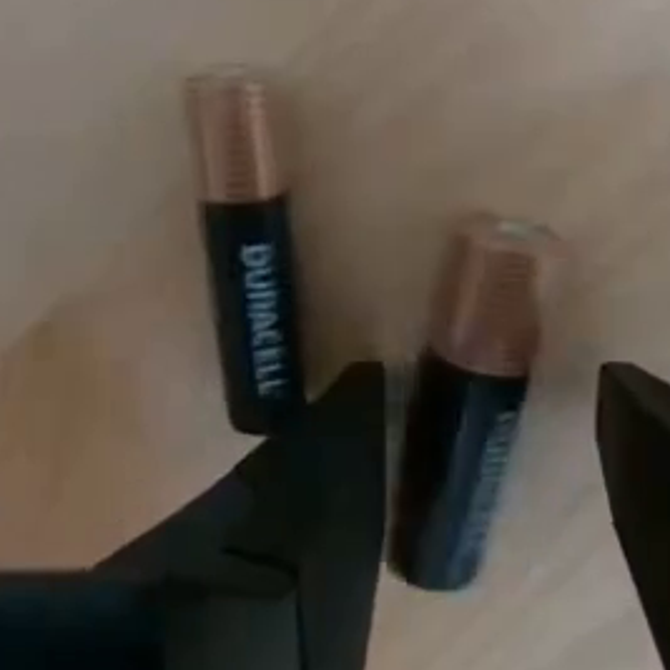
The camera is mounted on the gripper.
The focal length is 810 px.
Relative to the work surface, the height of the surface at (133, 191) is 0.0 cm.
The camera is 9.2 cm above the work surface.
